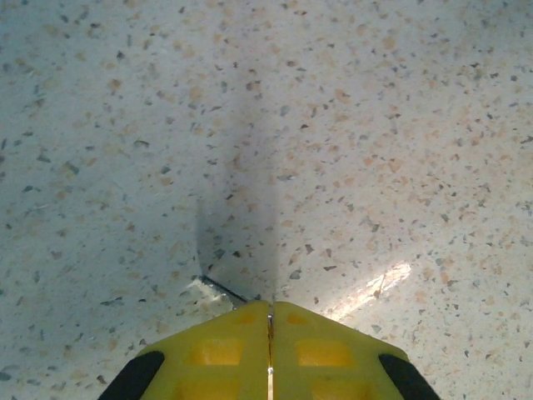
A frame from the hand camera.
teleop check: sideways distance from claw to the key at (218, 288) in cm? 1.7 centimetres to the left
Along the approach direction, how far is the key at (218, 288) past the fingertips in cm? 1.4 centimetres
